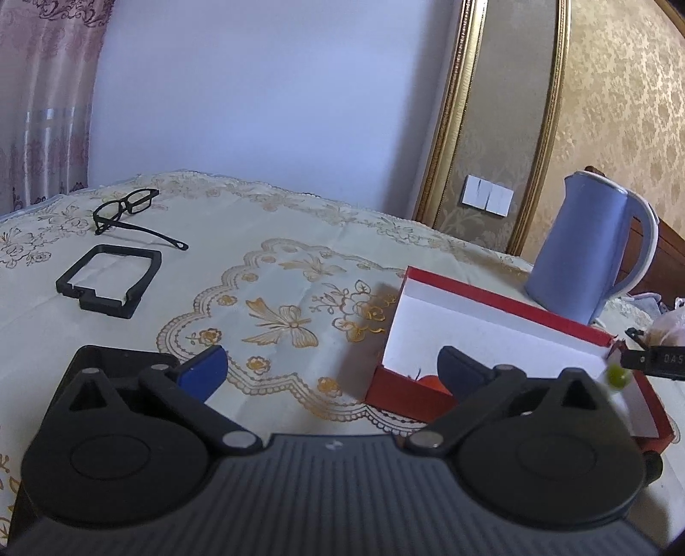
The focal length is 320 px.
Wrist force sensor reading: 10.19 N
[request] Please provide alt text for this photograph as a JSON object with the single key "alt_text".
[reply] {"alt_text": "A robotic gripper faces a surface covered with a patterned cloth, on which household items are arranged."}
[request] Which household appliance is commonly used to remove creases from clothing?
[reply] A clothes iron
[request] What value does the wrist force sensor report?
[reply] 10.19 N
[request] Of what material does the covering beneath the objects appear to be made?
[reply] Embroidered fabric
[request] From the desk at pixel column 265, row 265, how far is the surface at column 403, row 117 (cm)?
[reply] ~75.8cm
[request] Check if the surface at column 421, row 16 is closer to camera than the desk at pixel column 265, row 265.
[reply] nope
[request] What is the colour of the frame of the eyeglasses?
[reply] The frame of the eyeglasses is black.
